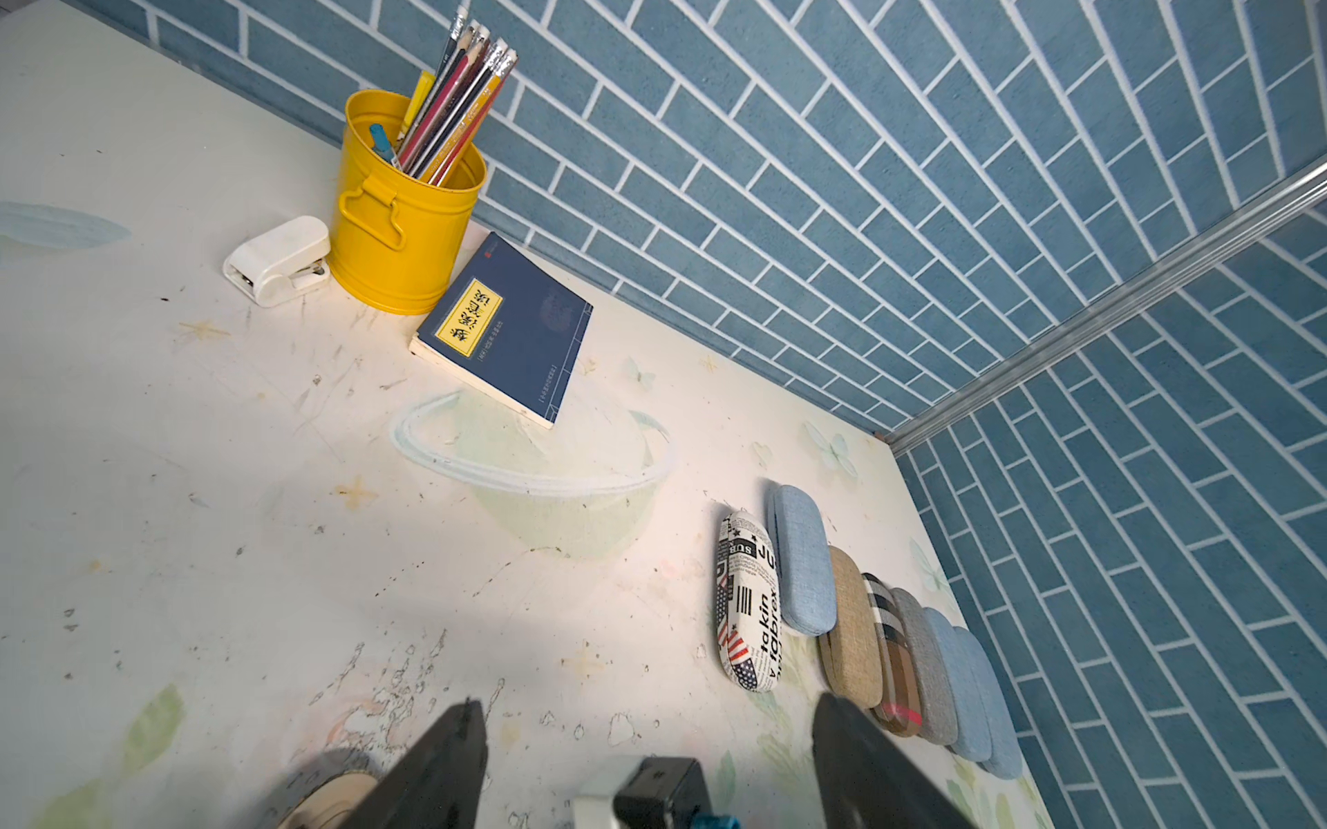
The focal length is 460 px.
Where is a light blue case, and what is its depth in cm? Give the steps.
Pixel: (795, 522)
Endpoints: (789, 486), (814, 635)
Size in the image = sqrt((814 - 789)^2 + (635 - 486)^2) = 151 px
True size ≈ 15.2 cm
Depth = focal length * true size / size in the image = 460 * 15.2 / 151 = 46.3 cm
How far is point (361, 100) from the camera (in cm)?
31.7
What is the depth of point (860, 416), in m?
0.88
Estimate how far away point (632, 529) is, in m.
0.42
